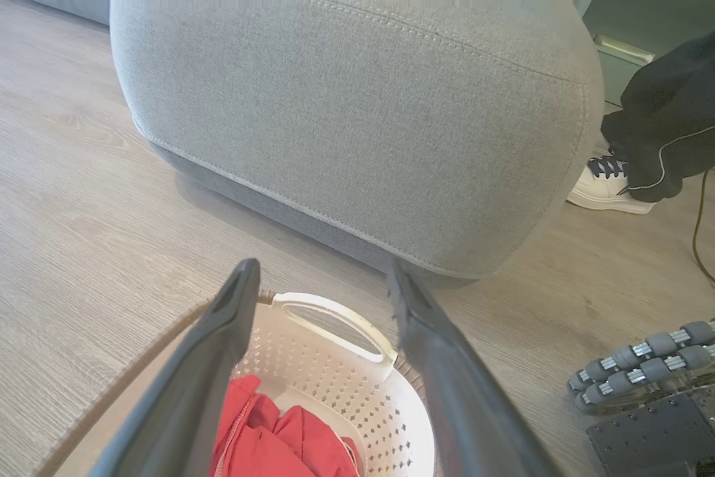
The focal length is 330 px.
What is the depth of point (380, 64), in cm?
27.7
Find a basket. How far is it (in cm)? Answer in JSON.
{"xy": [335, 311], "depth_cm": 26.2}
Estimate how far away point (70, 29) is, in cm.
94.8
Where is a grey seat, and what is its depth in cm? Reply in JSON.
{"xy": [361, 120], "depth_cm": 30.6}
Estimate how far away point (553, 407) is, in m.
0.41
